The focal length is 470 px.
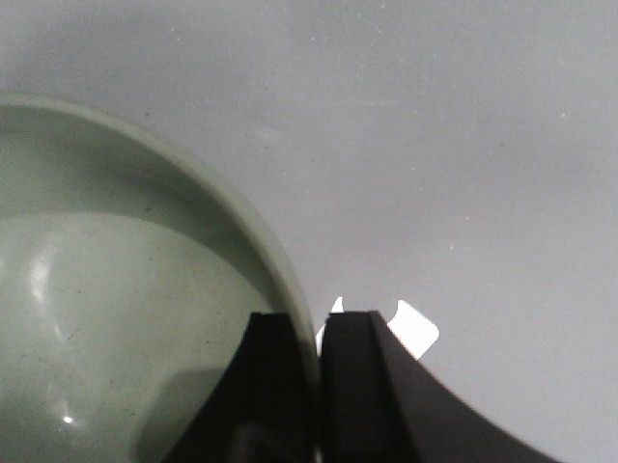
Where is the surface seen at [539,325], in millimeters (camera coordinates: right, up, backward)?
(79, -36, -162)

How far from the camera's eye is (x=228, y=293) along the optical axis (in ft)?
0.50

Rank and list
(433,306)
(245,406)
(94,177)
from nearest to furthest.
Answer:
(245,406) → (94,177) → (433,306)

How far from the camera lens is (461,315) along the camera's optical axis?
0.537 ft

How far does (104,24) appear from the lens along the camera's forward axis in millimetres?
156

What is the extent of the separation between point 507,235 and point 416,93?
55 mm

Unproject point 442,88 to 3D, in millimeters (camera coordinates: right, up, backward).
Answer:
(43, 42, -150)

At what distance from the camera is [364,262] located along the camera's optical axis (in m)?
0.16

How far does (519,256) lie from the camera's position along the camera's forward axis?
0.519 feet

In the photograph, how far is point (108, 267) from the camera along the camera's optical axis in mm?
150

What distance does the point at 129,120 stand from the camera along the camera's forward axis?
161mm

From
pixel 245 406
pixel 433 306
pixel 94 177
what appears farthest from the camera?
pixel 433 306

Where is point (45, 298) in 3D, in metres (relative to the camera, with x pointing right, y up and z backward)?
(-0.081, -0.025, -0.150)

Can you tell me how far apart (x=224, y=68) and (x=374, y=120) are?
51 millimetres

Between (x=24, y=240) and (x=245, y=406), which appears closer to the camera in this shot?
(x=245, y=406)

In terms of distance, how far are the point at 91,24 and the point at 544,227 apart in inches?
6.36

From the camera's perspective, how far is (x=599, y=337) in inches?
6.32

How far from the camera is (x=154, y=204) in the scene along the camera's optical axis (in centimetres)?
14.7

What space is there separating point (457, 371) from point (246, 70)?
125 millimetres

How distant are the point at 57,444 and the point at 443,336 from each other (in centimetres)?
12.9

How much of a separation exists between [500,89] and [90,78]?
0.13 m

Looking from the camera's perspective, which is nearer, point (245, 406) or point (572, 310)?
point (245, 406)

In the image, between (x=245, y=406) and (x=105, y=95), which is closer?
(x=245, y=406)
